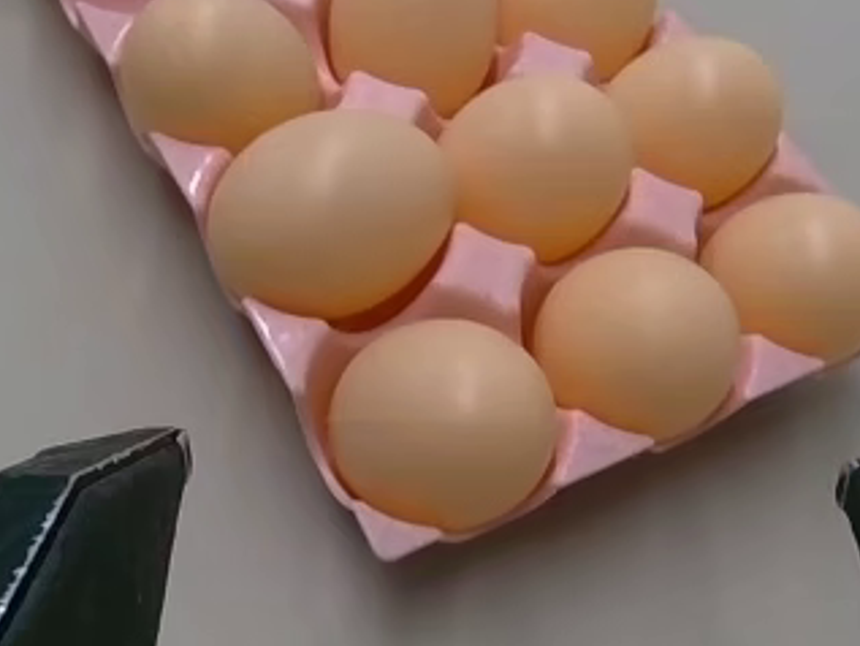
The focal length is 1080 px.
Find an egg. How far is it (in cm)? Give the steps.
Position in the image: (443, 424)
Endpoints: (338, 387), (549, 458)
Span in pixels = sqrt((549 - 338)**2 + (458 - 387)**2) = 223 px
Actual span ~ 4.0 cm
Distance from the camera = focal length * actual span / span in pixels = 1080 * 4.0 / 223 = 19.4 cm
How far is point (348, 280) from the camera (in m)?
0.200
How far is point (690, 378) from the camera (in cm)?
19.8
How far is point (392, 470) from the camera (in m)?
0.184
